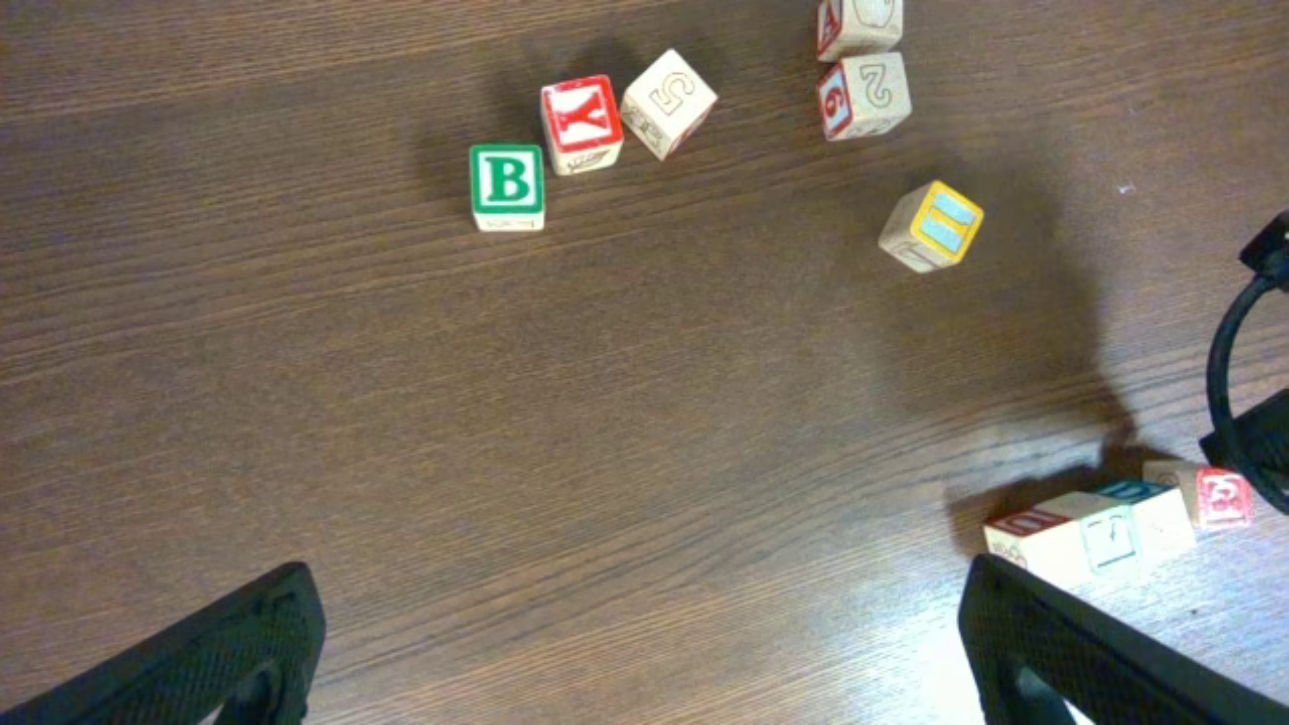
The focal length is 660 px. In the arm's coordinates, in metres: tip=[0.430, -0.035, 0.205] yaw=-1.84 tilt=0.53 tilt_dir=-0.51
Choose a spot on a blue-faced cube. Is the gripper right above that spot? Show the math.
Blue-faced cube: at (933, 224)
Where the gripper would land: (582, 461)
Gap right in the picture ≈ 0.159 m
Gap up in the picture ≈ 0.110 m
Picture right, in the arm's axes = (cos(yaw), sin(yaw)) = (cos(-1.84), sin(-1.84)) = (-0.266, -0.964)
Picture up, in the arm's axes = (-sin(yaw), cos(yaw)) = (0.964, -0.266)
Move = gap right × picture right + gap up × picture up = 0.159 × (-0.266, -0.964) + 0.110 × (0.964, -0.266) = (0.064, -0.183) m
Target = tip + move = (0.430, -0.035) + (0.064, -0.183) = (0.494, -0.218) m
Length of the move = √(0.064² + (-0.183)²) = 0.194 m
Lined up (within 0.02 m)? 0.194 ≥ 0.02, so no
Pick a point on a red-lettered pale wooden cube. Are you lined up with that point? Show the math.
Red-lettered pale wooden cube: at (579, 109)
Where the gripper would land: (582, 461)
Gap right in the picture ≈ -0.005 m
Gap up in the picture ≈ 0.153 m
Picture right, in the arm's axes = (cos(yaw), sin(yaw)) = (cos(-1.84), sin(-1.84)) = (-0.266, -0.964)
Picture up, in the arm's axes = (-sin(yaw), cos(yaw)) = (0.964, -0.266)
Move = gap right × picture right + gap up × picture up = -0.005 × (-0.266, -0.964) + 0.153 × (0.964, -0.266) = (0.149, -0.036) m
Target = tip + move = (0.430, -0.035) + (0.149, -0.036) = (0.579, -0.071) m
Length of the move = √(0.149² + (-0.036)²) = 0.153 m
Lined up (within 0.02 m)? 0.153 ≥ 0.02, so no
